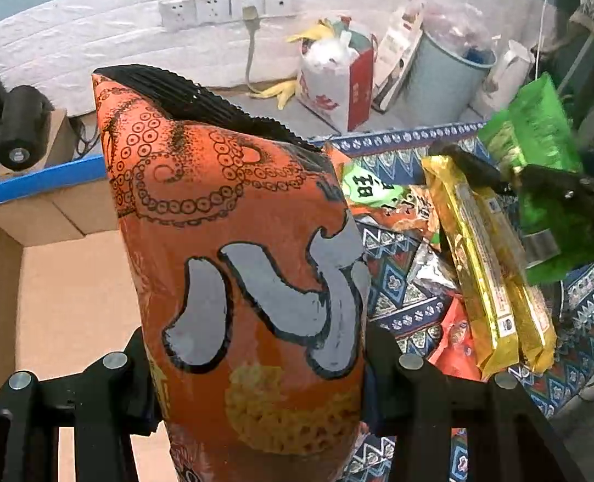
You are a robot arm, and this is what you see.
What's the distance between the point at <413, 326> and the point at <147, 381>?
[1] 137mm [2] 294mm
[2] 294mm
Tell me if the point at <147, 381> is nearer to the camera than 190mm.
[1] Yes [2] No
[1] Yes
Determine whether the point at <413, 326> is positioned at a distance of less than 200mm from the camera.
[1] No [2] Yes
[1] No
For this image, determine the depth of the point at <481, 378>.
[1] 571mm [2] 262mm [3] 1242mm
[2] 262mm
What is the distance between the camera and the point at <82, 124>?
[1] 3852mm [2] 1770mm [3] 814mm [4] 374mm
[3] 814mm
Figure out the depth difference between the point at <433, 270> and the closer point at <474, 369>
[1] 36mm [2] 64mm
[2] 64mm
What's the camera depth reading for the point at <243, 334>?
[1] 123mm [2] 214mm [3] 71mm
[3] 71mm
